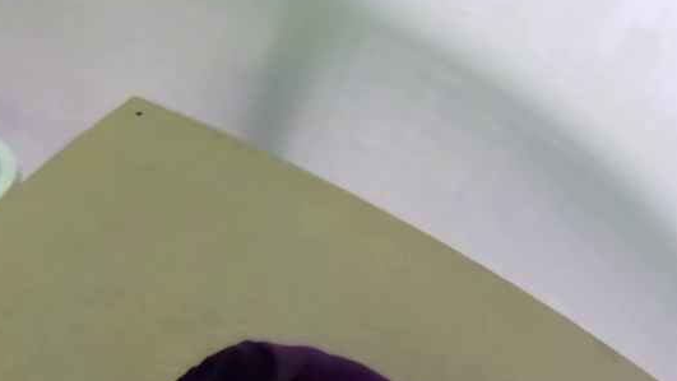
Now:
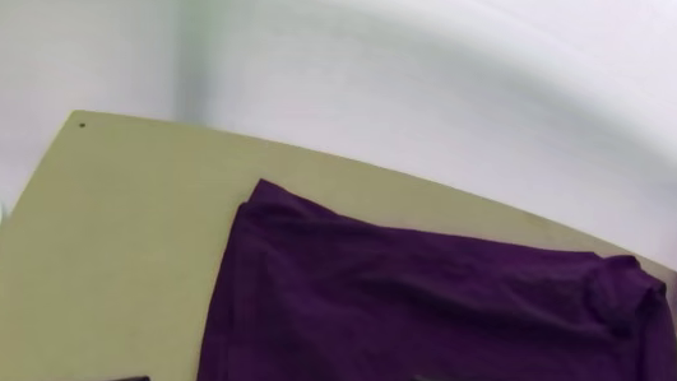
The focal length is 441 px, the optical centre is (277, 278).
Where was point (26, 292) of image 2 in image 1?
[7, 277]
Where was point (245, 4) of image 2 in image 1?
[356, 34]
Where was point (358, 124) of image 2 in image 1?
[440, 205]
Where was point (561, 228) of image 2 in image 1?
[619, 357]
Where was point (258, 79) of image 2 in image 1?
[345, 125]
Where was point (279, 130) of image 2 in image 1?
[351, 190]
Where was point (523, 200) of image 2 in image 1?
[584, 329]
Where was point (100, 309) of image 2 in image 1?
[92, 328]
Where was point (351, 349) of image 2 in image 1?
out of view
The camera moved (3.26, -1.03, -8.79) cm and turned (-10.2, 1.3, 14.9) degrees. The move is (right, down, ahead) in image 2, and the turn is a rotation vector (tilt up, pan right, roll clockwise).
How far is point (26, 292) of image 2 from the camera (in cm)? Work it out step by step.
In image 1: (7, 277)
Lens distortion: too large to triangulate
Estimated depth: about 33.7 cm
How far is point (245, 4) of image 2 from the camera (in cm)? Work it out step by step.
In image 1: (356, 34)
Lens distortion: too large to triangulate
Estimated depth: about 42.2 cm
